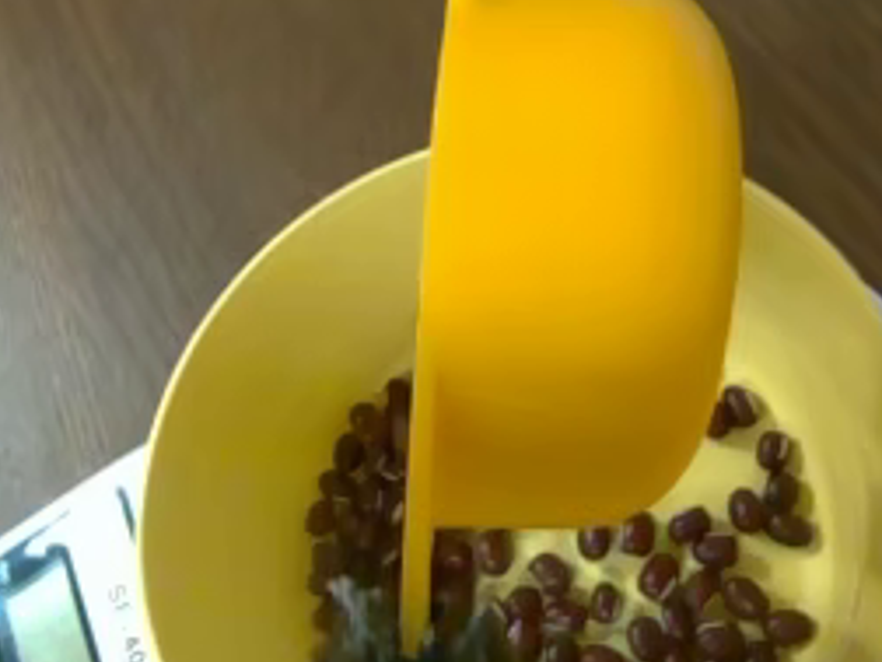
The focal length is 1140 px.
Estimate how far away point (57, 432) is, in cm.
29.7
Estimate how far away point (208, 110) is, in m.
0.342
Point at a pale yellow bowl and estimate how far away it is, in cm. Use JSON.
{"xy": [299, 345], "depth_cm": 21.0}
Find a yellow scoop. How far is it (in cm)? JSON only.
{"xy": [579, 225], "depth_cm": 10.6}
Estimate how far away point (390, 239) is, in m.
0.210
